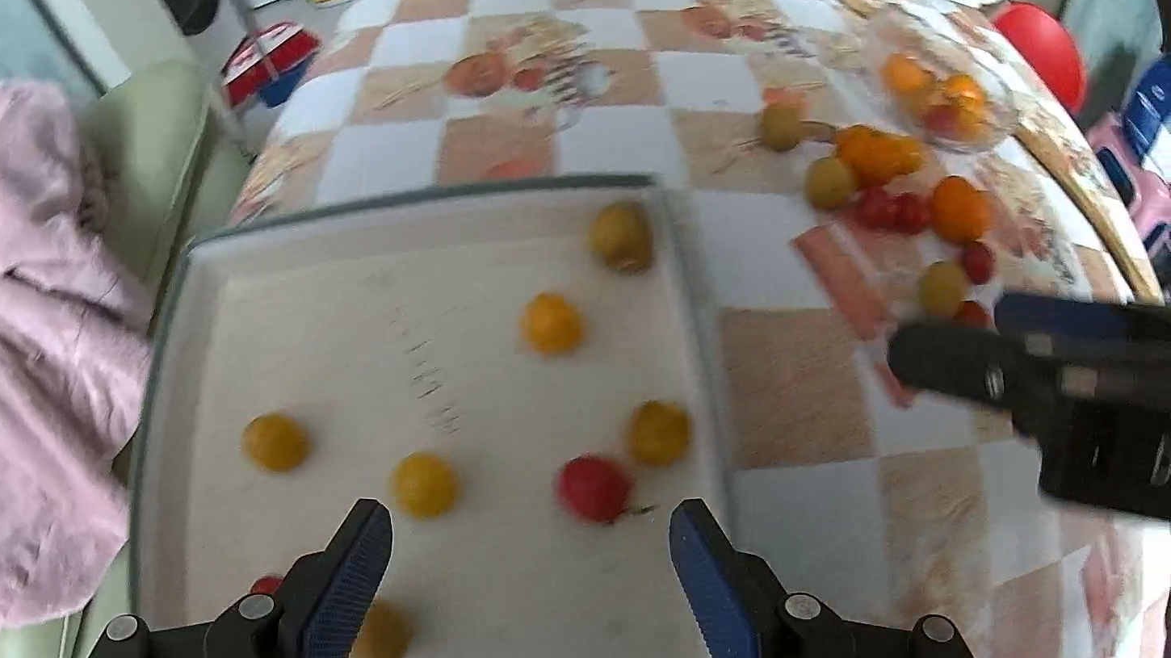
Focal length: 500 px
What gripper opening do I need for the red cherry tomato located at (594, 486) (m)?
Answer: ~0.023 metres
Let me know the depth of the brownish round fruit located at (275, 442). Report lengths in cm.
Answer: ~16.2 centimetres
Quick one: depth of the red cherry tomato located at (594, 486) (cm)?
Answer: ~15.0 centimetres
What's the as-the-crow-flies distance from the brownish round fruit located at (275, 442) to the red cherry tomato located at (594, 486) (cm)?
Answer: ~11.3 centimetres
